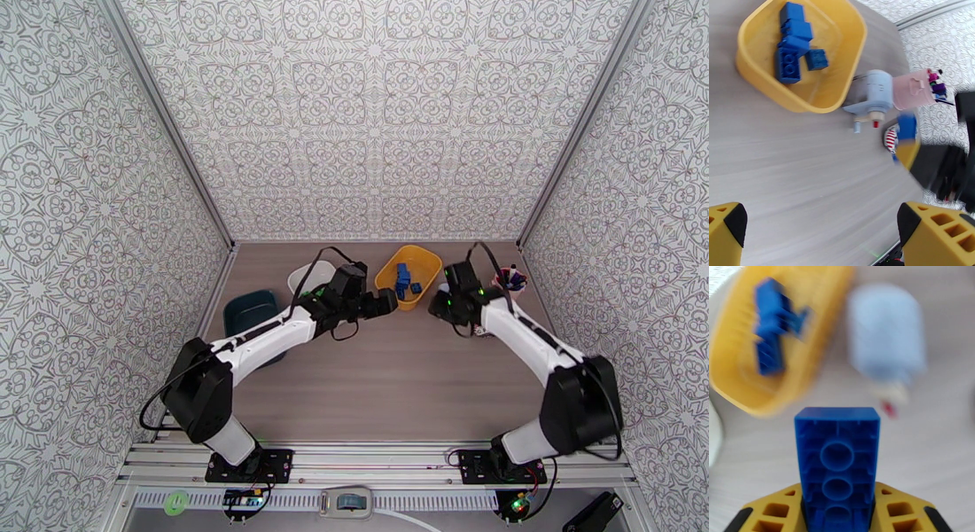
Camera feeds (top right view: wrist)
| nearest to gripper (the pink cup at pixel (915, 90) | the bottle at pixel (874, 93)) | bottle |
